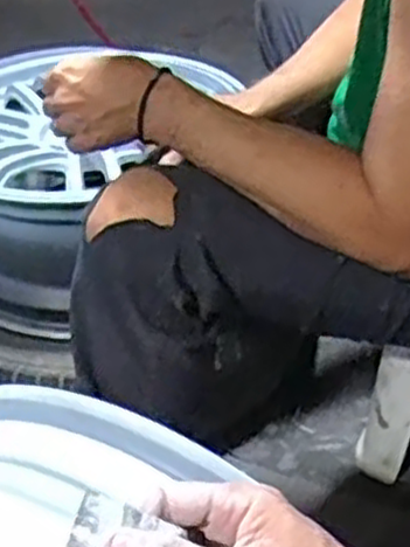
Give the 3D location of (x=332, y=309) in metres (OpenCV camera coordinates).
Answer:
(0.111, 0.032, 0.769)

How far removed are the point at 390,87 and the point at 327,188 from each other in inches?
3.54

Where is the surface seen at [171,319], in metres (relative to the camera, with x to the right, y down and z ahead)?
(-0.028, 0.038, 0.717)

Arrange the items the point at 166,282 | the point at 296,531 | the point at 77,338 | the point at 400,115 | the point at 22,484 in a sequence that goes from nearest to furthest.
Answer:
the point at 296,531
the point at 22,484
the point at 400,115
the point at 166,282
the point at 77,338

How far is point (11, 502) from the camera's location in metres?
0.49

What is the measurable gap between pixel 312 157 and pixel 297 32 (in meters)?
0.45

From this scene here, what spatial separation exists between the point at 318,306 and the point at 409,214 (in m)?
0.14

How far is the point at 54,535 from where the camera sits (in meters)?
0.47

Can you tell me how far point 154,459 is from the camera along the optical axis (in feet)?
1.59

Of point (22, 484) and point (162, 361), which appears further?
point (162, 361)

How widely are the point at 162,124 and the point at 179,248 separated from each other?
11.4 cm

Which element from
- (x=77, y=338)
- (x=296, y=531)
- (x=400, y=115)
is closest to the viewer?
(x=296, y=531)

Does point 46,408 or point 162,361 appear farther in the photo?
point 162,361

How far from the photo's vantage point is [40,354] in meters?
1.01

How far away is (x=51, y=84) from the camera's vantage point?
2.467 ft

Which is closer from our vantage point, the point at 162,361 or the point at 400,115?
the point at 400,115

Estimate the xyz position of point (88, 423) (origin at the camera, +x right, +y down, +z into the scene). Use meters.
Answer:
(-0.069, 0.089, 0.504)

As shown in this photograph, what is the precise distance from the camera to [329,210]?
67.0cm

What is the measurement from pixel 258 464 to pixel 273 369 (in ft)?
0.42

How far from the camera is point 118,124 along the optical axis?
74.5cm

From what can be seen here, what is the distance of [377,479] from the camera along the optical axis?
3.338ft

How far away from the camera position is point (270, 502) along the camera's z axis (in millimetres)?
394

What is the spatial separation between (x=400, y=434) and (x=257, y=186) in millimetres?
412
